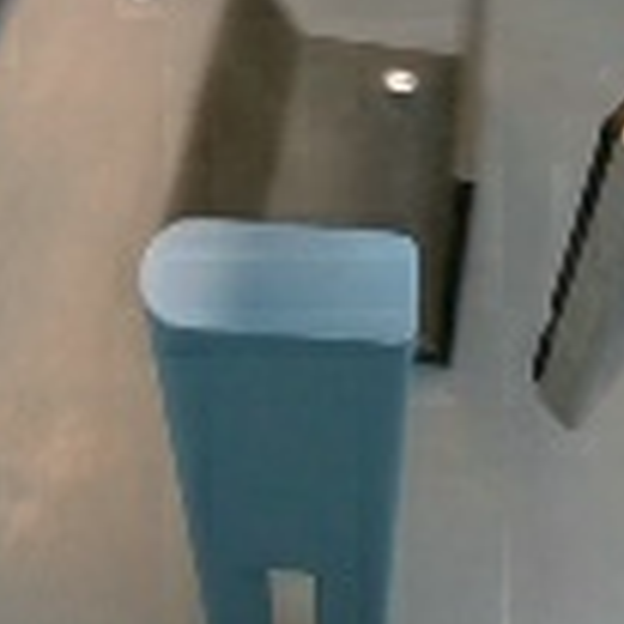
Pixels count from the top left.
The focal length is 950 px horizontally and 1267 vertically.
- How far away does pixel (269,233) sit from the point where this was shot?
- ~18.4 centimeters.
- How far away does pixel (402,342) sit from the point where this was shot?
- ~17.3 centimeters.
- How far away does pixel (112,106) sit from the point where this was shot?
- ~41.3 centimeters.
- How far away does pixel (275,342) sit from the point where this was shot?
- ~17.5 centimeters.
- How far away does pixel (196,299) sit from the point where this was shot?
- ~17.7 centimeters.
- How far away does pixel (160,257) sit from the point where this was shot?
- ~18.1 centimeters.
